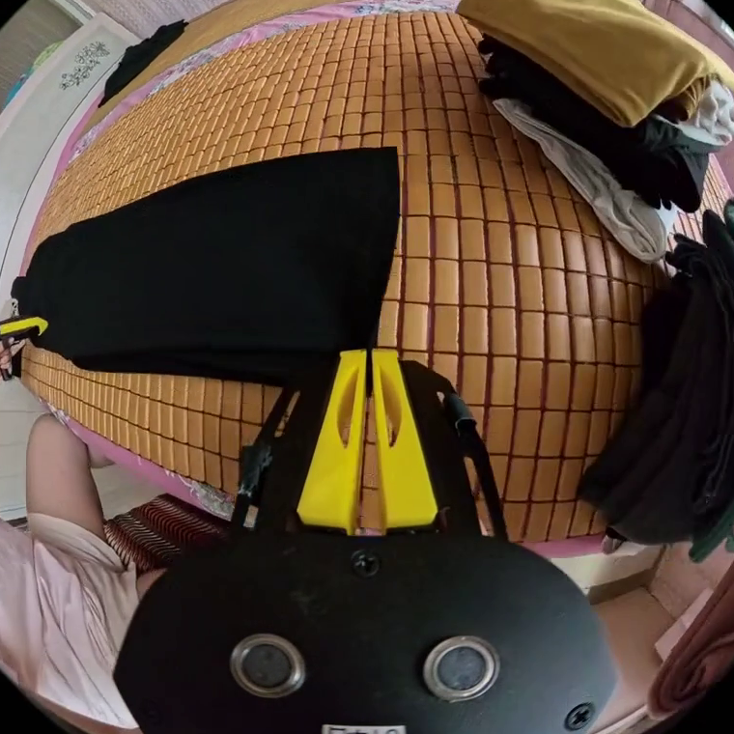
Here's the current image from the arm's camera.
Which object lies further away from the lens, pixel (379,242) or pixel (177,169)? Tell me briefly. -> Pixel (177,169), by depth.
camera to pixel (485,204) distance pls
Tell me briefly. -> Approximately 216 mm.
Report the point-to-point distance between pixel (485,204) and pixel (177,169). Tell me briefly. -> Straight line: 465 mm.
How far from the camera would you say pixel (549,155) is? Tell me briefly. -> About 197 mm from the camera.
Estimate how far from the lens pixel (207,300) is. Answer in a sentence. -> The depth is 256 mm.
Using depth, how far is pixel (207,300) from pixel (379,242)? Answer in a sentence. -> It's about 191 mm.
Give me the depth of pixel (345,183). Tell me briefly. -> About 242 mm from the camera.
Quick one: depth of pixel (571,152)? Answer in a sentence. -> Its depth is about 185 mm.
